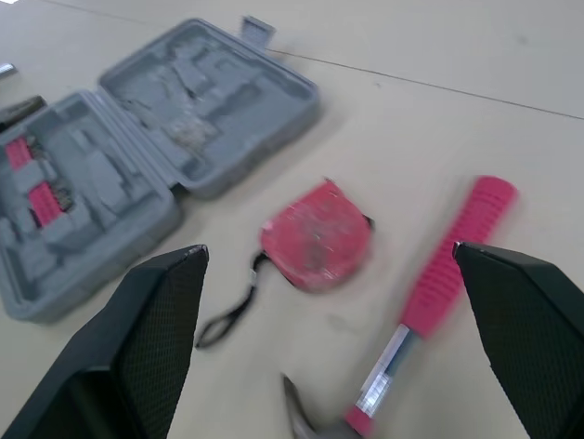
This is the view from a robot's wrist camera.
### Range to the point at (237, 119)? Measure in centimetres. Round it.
29 centimetres.

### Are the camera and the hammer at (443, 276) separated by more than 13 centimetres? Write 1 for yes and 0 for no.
1

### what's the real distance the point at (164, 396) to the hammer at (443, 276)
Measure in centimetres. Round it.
14 centimetres.

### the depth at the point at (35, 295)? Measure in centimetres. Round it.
23 centimetres.

